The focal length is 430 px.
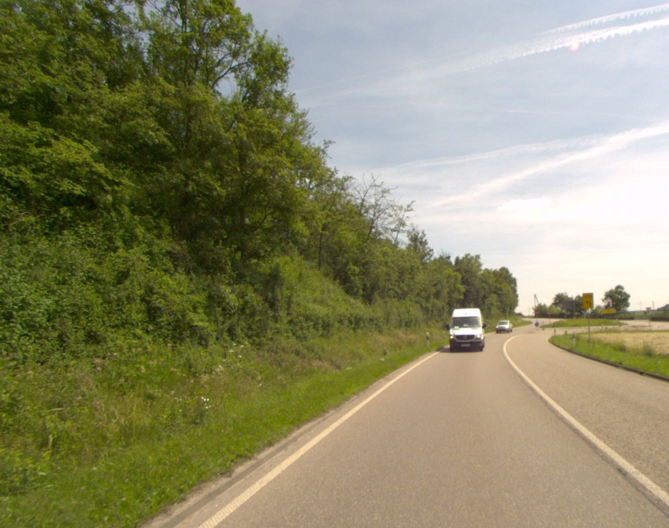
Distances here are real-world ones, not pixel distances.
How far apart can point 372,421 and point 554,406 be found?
12.2 ft

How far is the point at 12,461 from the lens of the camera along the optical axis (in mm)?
5605

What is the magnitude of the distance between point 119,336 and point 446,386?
295 inches

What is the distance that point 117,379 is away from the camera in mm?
8246

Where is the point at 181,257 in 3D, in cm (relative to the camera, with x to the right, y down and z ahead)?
(-365, -6, 1237)

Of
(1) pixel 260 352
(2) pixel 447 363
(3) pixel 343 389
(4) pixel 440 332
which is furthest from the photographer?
(4) pixel 440 332

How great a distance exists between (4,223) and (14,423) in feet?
14.9

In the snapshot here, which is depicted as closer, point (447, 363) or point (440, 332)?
point (447, 363)

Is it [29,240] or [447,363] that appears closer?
[29,240]

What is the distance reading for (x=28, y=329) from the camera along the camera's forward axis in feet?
26.1

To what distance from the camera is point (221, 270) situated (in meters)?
13.6

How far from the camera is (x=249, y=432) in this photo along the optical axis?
21.6 ft

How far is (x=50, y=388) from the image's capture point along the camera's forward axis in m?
7.36

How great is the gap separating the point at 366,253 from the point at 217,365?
22923 mm

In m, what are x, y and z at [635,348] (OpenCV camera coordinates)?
(14.27, 3.81, 17.36)

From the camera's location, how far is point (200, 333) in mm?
11883

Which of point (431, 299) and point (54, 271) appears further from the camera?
point (431, 299)

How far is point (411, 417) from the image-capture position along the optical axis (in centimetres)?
747

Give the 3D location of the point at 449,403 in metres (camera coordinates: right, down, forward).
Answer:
(2.45, 2.97, 8.62)

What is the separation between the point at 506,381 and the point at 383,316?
56.7 feet

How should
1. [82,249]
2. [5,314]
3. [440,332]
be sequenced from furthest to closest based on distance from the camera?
[440,332]
[82,249]
[5,314]

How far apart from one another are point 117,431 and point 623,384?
11.2 m

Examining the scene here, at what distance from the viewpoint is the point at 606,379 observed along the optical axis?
1114 cm
